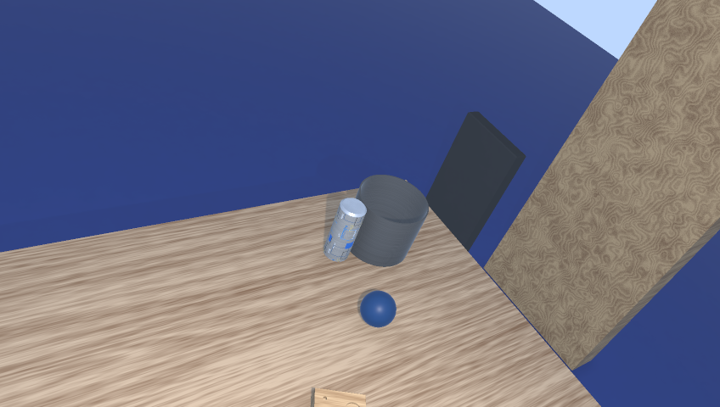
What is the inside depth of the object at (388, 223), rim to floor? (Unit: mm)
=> 123
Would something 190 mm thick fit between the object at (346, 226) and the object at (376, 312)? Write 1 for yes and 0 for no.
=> 0
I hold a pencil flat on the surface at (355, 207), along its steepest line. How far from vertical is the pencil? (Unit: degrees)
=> 90
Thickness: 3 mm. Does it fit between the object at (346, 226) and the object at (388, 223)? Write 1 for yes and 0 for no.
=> 1
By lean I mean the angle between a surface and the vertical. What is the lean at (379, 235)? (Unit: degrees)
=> 1
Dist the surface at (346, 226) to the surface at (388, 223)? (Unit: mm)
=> 81
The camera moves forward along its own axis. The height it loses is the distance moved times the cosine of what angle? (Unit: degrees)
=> 51
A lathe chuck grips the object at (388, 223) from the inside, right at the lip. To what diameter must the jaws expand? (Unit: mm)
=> 142
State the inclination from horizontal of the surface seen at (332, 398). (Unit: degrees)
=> 0
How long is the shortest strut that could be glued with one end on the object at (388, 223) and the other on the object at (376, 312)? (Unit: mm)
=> 106
